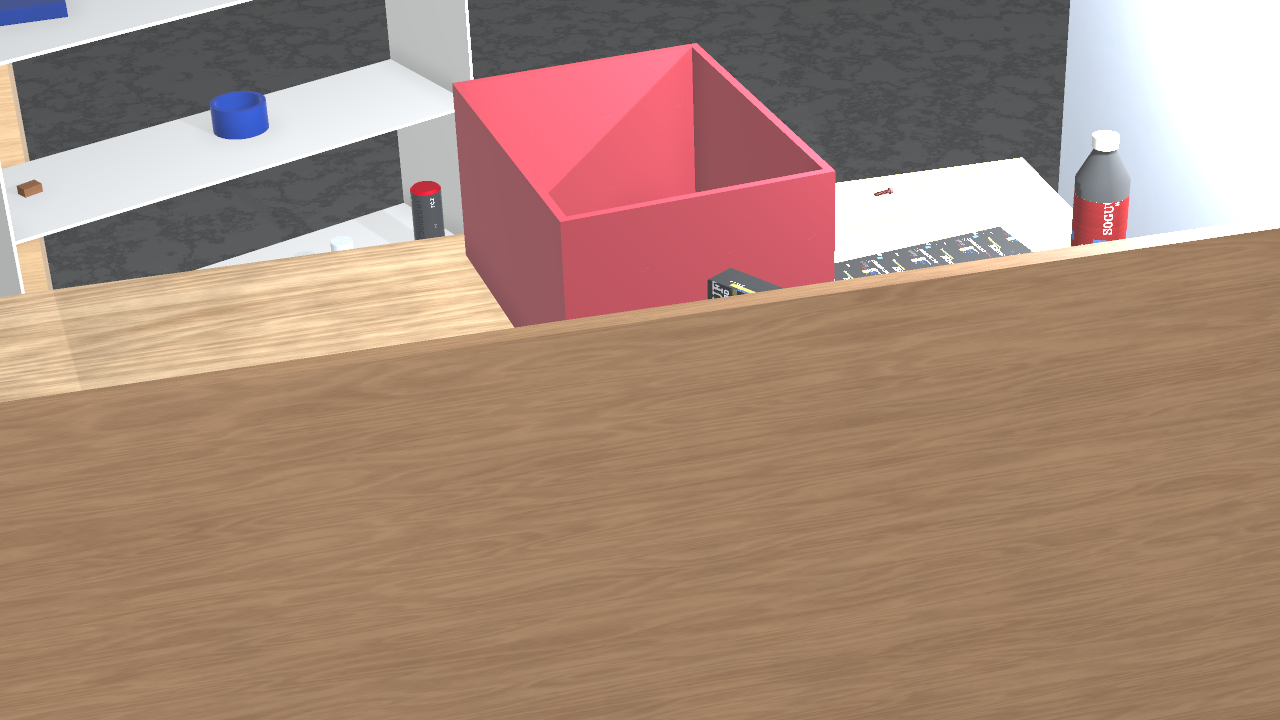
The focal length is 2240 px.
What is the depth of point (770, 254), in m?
2.335
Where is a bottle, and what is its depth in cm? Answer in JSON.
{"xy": [1101, 193], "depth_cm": 249.4}
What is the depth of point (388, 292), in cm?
259.1
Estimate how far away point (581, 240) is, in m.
2.249
